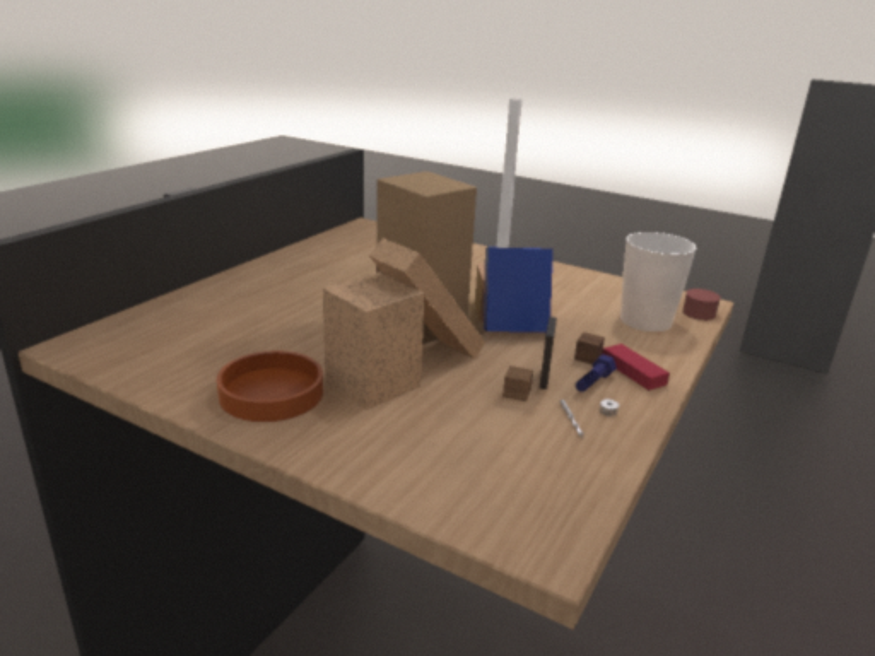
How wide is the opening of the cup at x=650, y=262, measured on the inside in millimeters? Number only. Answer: 94
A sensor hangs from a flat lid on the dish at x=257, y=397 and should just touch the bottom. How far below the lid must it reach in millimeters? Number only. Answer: 22
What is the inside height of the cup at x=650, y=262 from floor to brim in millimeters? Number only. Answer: 116
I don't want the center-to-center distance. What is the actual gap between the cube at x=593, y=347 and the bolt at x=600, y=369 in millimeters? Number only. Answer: 10
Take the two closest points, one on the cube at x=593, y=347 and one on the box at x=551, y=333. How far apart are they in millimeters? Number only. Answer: 45
